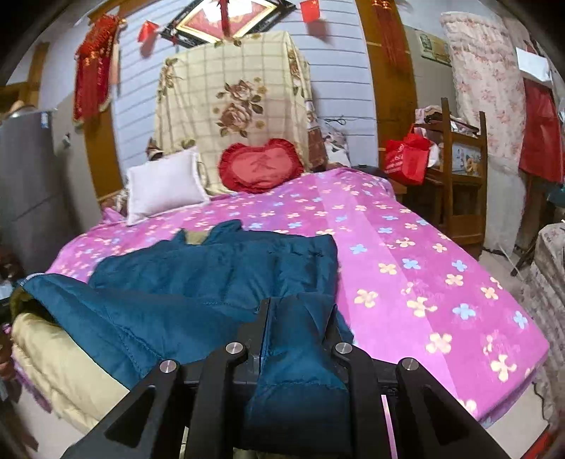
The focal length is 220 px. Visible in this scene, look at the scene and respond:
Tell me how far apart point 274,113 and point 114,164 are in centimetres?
118.5

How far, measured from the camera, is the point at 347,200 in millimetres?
695

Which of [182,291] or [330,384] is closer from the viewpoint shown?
[330,384]

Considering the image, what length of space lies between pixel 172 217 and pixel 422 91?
1.735 metres

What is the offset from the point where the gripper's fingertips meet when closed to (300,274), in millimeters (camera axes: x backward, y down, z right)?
(-164, -5, 21)

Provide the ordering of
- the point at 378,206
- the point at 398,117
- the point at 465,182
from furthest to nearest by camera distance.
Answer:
the point at 398,117
the point at 465,182
the point at 378,206

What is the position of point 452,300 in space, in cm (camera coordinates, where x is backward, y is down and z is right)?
(-27.1, 8.0, 27.3)

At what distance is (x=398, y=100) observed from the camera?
3.402 feet

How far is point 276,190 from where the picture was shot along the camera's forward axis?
1004 millimetres

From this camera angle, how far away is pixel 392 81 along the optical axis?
38.58 inches

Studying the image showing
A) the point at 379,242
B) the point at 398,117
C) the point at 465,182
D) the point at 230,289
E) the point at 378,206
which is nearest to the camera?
the point at 230,289

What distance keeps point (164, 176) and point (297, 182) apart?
67.3 centimetres

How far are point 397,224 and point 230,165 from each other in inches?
36.78

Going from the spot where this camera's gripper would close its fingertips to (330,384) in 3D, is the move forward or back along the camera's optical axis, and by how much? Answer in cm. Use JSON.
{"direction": "back", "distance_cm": 6.6}

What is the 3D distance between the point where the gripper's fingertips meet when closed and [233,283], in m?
0.169

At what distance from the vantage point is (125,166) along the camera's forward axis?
115.6 cm

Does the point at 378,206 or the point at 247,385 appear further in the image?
the point at 378,206

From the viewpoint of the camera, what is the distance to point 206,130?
103.6cm

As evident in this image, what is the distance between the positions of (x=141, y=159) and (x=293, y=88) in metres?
1.072

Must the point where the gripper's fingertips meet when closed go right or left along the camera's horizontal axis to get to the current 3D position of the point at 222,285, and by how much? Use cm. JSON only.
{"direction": "left", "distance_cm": 8.4}

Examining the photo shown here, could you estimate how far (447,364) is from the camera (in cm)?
18.4

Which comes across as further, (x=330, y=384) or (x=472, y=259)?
(x=472, y=259)

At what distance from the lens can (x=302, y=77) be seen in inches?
34.53

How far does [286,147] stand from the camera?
1156 mm

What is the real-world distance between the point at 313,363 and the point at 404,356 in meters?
0.215

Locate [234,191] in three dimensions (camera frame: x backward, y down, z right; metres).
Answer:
(-1.127, -0.320, -0.269)

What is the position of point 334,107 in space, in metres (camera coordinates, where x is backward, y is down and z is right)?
(-1.098, -0.876, 0.303)
